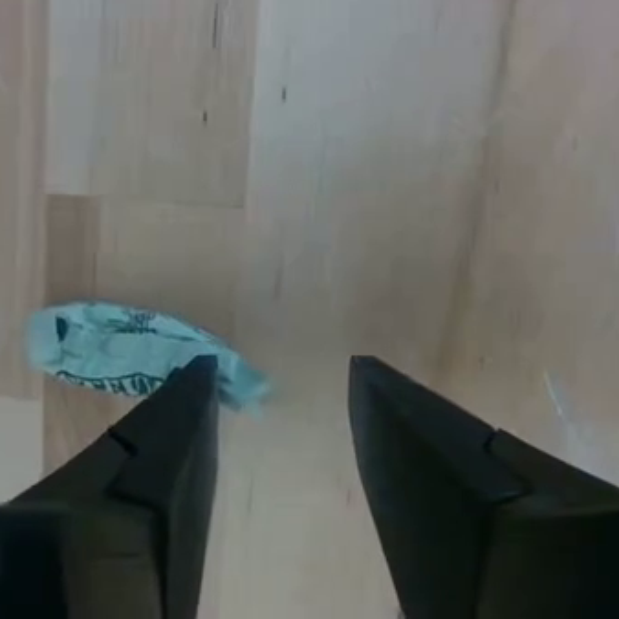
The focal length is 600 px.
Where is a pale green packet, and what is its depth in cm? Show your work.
Location: (110, 347)
Endpoints: (28, 332), (263, 375)
Size in pixels = √((263 − 28)² + (375 − 332)²) = 239 px
True size ≈ 4.8 cm
Distance = focal length × true size / size in pixels = 600 × 4.8 / 239 = 12.1 cm
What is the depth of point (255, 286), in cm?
11.8
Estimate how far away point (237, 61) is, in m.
0.113
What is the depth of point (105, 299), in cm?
12.6
